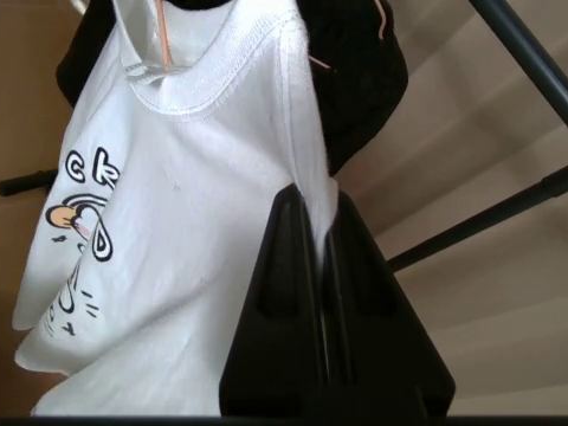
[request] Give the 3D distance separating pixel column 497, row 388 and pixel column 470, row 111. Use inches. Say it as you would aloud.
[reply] twenty-three inches
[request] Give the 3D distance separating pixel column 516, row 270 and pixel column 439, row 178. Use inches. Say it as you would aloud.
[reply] eight inches
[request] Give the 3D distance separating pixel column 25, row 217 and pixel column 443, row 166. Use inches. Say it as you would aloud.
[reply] forty-five inches
